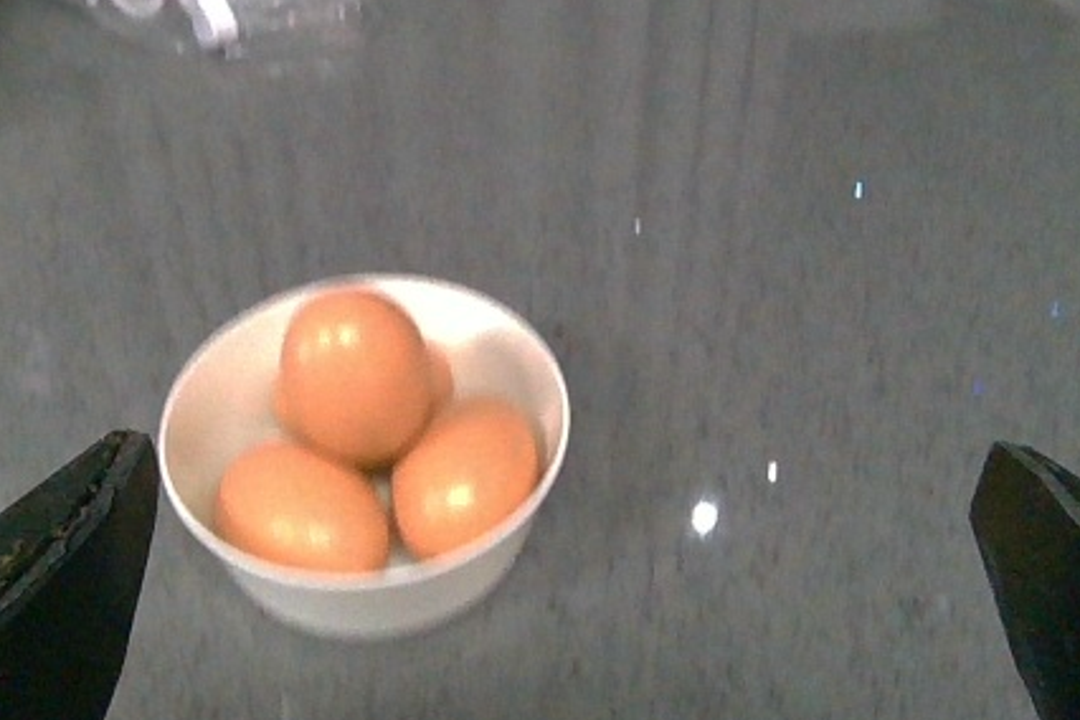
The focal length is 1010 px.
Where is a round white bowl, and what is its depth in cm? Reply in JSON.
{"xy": [216, 414], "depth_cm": 31.4}
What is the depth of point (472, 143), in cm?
51.7
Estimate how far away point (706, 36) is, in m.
0.615
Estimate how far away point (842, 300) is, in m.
0.413
